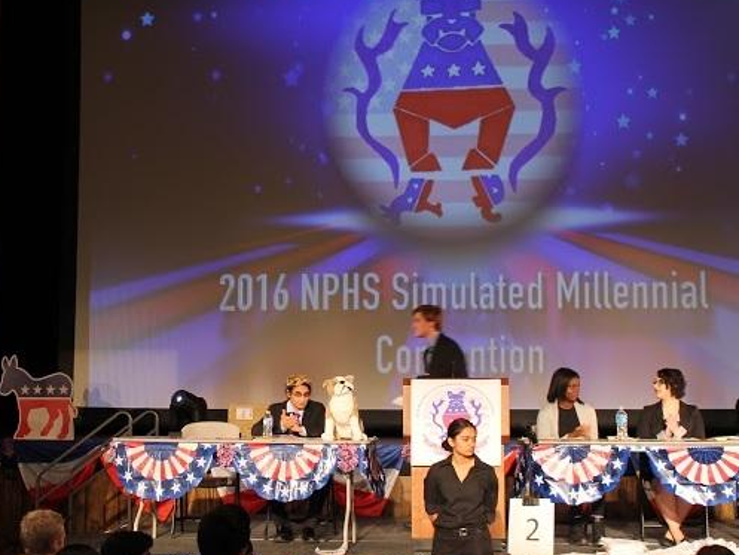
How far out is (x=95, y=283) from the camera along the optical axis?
11842 mm

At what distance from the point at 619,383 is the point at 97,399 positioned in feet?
14.3

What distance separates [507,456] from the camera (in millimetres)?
9342

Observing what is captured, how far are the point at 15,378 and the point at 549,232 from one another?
4474mm

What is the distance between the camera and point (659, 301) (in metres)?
11.3

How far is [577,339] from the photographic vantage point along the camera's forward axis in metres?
11.3

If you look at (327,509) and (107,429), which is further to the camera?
(107,429)

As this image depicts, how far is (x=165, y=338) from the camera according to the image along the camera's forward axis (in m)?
11.6

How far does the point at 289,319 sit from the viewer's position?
37.8 feet

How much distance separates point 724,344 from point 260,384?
3.78 metres

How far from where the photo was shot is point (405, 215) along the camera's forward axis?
11.5 metres

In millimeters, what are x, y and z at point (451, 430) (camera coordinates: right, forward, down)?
(432, 7350, 813)

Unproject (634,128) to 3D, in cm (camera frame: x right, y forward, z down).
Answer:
(218, 1148, -123)

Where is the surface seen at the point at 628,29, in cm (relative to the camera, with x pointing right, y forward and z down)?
(215, 1157, -207)

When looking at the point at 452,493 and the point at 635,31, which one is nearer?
the point at 452,493

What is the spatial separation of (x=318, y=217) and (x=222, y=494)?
261cm

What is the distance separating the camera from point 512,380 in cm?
1126

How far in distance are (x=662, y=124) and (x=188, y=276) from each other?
4.15 meters

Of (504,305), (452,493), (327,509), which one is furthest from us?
(504,305)

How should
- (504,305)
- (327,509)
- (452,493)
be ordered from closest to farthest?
(452,493) → (327,509) → (504,305)

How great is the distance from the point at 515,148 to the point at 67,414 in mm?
4247

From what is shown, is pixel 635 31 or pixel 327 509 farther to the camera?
pixel 635 31

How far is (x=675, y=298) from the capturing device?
11324 mm
